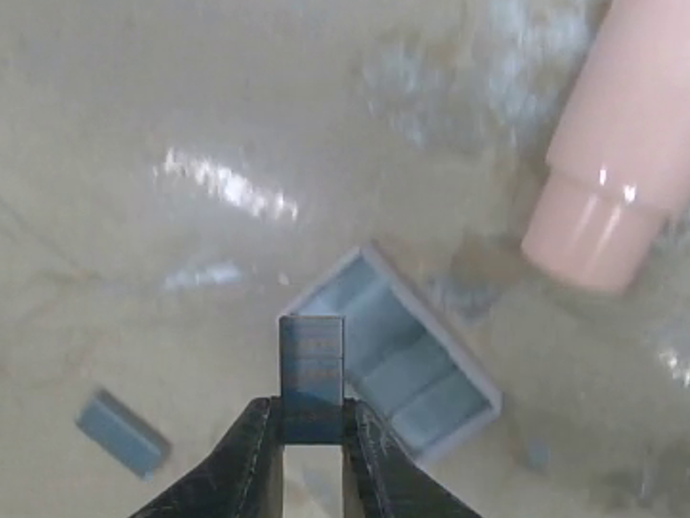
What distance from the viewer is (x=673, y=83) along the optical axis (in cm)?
14.7

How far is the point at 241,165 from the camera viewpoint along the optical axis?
19.8 cm

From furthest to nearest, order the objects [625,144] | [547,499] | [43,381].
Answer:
[43,381] > [547,499] > [625,144]

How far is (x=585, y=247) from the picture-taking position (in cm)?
15.9

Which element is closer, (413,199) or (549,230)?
(549,230)

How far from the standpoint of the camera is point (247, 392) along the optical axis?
8.34 inches

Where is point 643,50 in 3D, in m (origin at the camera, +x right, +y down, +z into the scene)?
(0.057, -0.040, 0.149)

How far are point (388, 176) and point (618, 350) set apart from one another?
0.072 metres

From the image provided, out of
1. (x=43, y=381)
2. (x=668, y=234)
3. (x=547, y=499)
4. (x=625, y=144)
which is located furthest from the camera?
(x=43, y=381)

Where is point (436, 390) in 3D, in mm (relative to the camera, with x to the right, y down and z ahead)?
(23, 33, 188)

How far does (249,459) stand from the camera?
106 mm

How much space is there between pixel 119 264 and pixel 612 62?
0.447 ft

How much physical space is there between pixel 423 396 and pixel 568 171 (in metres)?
0.066

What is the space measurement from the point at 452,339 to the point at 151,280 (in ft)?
0.278

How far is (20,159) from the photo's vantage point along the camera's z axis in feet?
0.691

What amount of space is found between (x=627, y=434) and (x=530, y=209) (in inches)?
2.52

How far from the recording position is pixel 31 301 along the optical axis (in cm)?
22.0

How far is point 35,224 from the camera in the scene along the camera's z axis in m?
0.214

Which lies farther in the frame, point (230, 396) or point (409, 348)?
point (230, 396)

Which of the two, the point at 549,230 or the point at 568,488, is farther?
the point at 568,488

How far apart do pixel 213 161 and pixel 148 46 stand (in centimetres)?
3.3

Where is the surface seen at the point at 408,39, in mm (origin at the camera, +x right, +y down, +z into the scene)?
(15, -51, 183)

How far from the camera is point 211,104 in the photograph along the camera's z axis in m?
0.196
